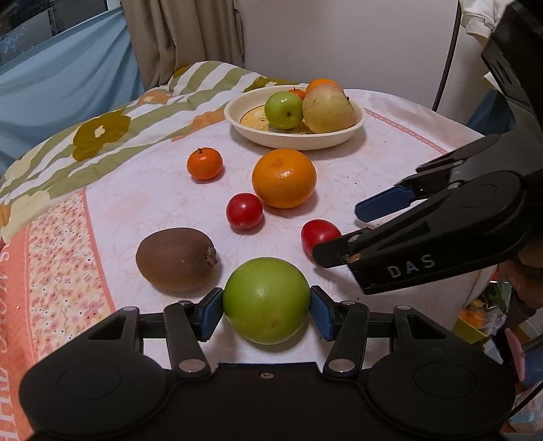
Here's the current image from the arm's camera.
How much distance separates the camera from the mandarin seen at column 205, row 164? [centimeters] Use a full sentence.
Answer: Looking through the camera, the mandarin seen at column 205, row 164 is about 25.3 cm away.
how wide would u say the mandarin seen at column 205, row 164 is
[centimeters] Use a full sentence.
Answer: The true width of the mandarin seen at column 205, row 164 is 4.0 cm.
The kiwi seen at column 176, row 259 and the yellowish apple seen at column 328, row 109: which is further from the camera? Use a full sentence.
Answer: From the camera's viewpoint, the farther of the kiwi seen at column 176, row 259 and the yellowish apple seen at column 328, row 109 is the yellowish apple.
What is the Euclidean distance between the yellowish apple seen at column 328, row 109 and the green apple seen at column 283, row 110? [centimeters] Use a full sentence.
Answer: In the real scene, the yellowish apple seen at column 328, row 109 and the green apple seen at column 283, row 110 are separated by 6.3 cm, point to point.
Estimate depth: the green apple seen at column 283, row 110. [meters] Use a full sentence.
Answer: The depth of the green apple seen at column 283, row 110 is 0.295 m.
